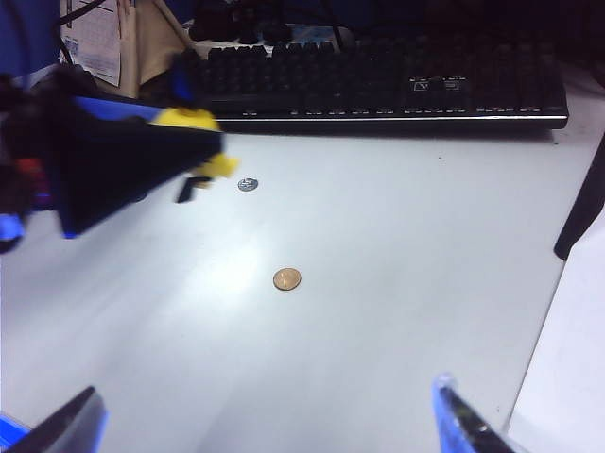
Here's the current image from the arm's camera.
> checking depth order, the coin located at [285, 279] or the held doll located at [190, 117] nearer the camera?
held doll
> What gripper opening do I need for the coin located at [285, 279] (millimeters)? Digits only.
20
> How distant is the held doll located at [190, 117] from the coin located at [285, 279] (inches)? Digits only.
5.4
